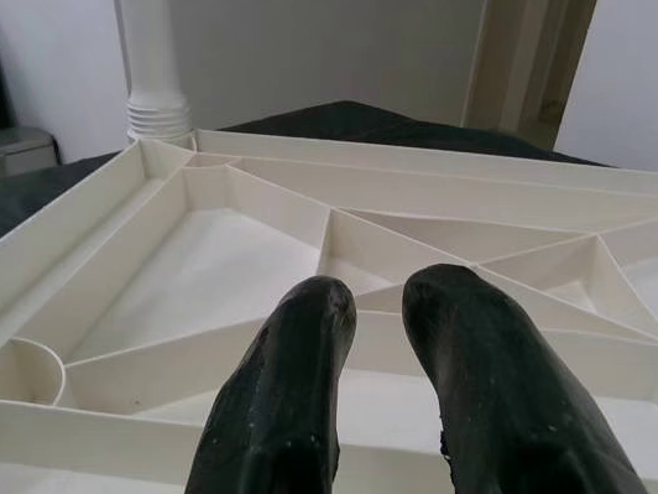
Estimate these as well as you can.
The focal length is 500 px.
The camera is separated from pixel (6,432) by 14.3 cm.
Measured from the camera, pixel (94,363) is 15.8 cm away.
Pixel (366,213) lies at a distance from pixel (139,404) of about 13.2 cm.
In camera coordinates, pixel (129,297) has a depth of 22.0 cm.
Pixel (129,157) is at a depth of 30.8 cm.
Given pixel (366,213) and pixel (139,404), the farther one from the lens is pixel (366,213).
From the lens, pixel (125,375) is about 16.2 cm away.
The real-world distance between pixel (129,157) and pixel (6,432) is approximately 19.9 cm.
